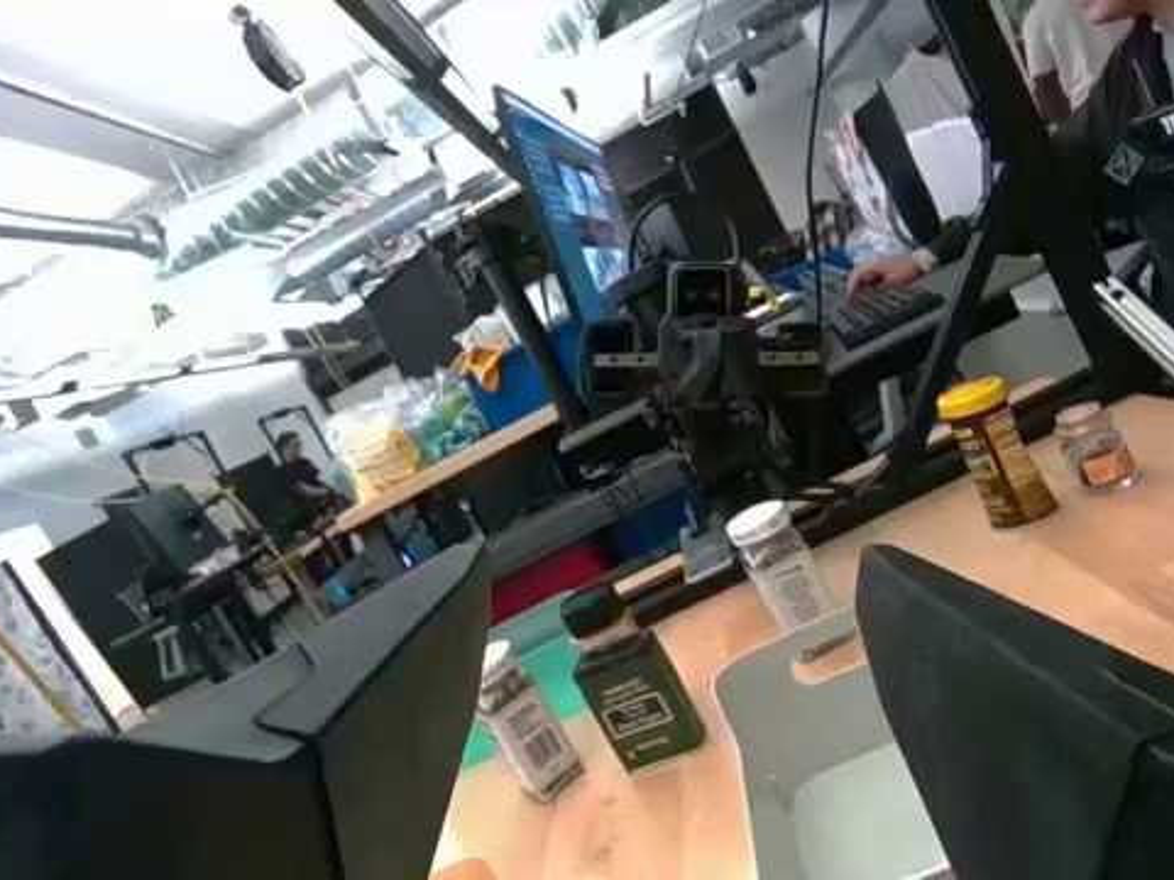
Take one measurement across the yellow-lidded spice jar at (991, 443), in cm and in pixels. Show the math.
True span ≈ 11.0 cm
Opposite edges: (966, 384), (1025, 521)
Span in pixels = √((1025 − 966)² + (521 − 384)²) = 149 px
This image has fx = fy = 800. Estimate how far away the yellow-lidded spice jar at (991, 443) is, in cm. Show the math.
Distance from the camera = focal length × true span / span in pixels = 800 × 11.0 / 149 = 59.1 cm
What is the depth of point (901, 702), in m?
0.098
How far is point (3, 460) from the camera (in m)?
4.698
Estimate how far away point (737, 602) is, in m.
0.716
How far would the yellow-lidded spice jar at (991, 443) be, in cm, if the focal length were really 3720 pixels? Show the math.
Distance from the camera = focal length × true span / span in pixels = 3720 × 11.0 / 149 = 274.6 cm
